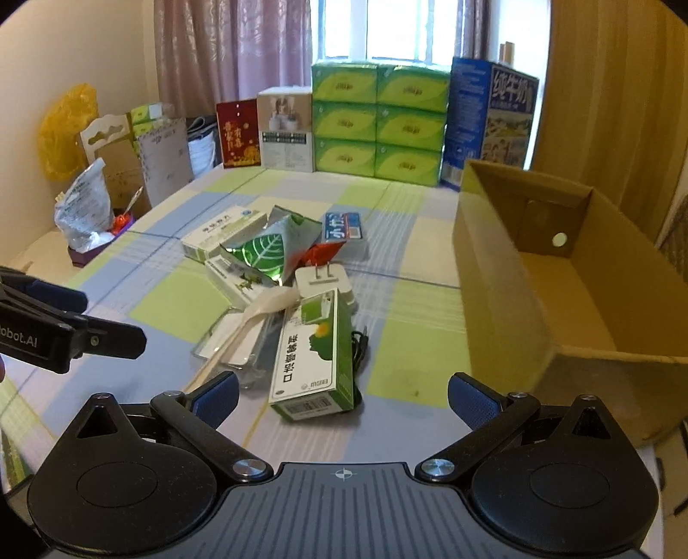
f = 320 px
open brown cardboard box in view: True.
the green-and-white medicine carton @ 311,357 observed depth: 9.5 inches.
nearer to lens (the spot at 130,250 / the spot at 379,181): The spot at 130,250.
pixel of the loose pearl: Not in frame.
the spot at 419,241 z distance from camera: 17.9 inches.
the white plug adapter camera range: 13.2 inches.
